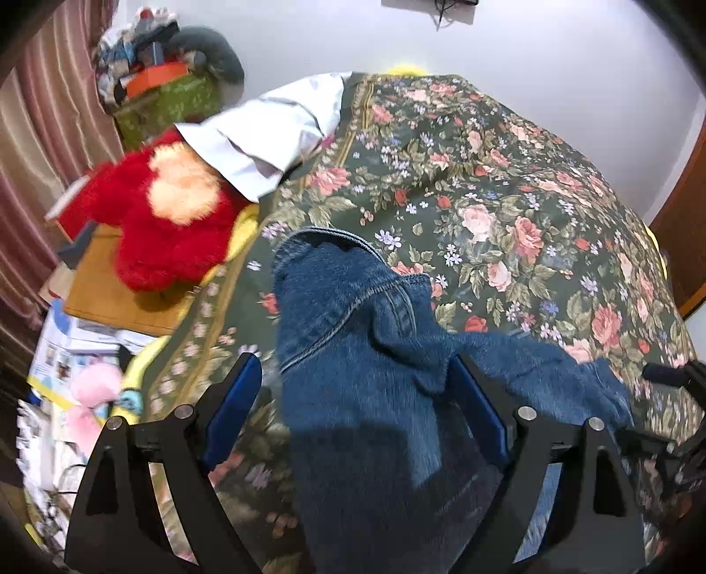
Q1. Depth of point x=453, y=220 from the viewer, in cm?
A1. Around 30.3 centimetres.

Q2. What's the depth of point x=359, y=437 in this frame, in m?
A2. I'd say 0.107 metres.

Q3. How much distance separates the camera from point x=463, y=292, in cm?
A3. The camera is 26.6 centimetres from point x=463, y=292.

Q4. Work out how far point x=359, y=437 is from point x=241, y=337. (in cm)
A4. I'd say 11.4 centimetres.

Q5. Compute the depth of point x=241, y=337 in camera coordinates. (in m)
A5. Point x=241, y=337 sits about 0.179 metres away.

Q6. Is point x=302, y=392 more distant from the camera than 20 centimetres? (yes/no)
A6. no

